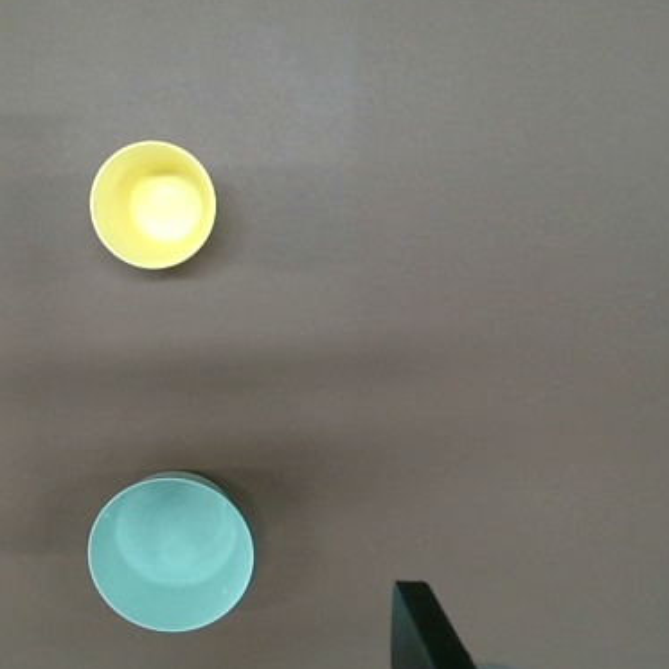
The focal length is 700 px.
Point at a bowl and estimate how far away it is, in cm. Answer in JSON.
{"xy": [171, 553], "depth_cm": 55.3}
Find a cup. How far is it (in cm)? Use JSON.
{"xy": [153, 207], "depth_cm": 50.4}
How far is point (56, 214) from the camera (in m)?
0.506
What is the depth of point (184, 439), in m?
0.536
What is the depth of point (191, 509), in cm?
54.6
